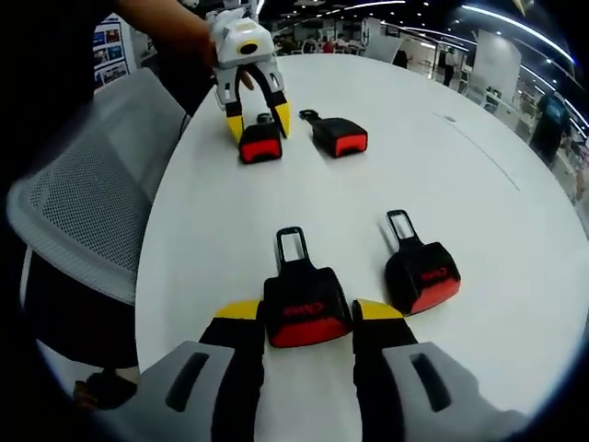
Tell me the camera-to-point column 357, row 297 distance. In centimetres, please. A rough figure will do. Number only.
13
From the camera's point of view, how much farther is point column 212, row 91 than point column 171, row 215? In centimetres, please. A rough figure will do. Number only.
37
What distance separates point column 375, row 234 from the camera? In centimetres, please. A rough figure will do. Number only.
16
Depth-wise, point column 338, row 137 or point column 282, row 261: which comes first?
point column 282, row 261
